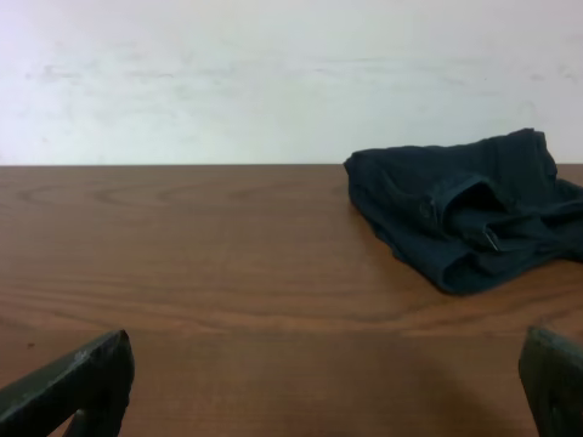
What's the camera's distance to the point at column 22, row 291?
a) 39 cm
b) 19 cm
a
Tell me how far into the scene the point at column 131, row 23 sits, measured from the camera.
a) 31 cm
b) 54 cm
b
Report the depth difference of the point at column 202, row 85 with respect to the point at column 369, row 397.
a) 65 cm
b) 44 cm
c) 30 cm
c
Now find how far the point at column 131, row 23 is from the point at column 202, row 85.
a) 22 cm
b) 6 cm
c) 12 cm
c
Tell me whether the point at column 553, row 298 is closer to the camera than the point at column 136, row 236.
a) No
b) Yes
b
how far the point at column 136, row 236 from the point at column 553, row 298
a) 64 cm
b) 43 cm
c) 29 cm
d) 20 cm
b
Based on this photo, what's the distance between the point at column 369, row 397 and the point at column 22, row 291?
a) 15 cm
b) 34 cm
c) 7 cm
b
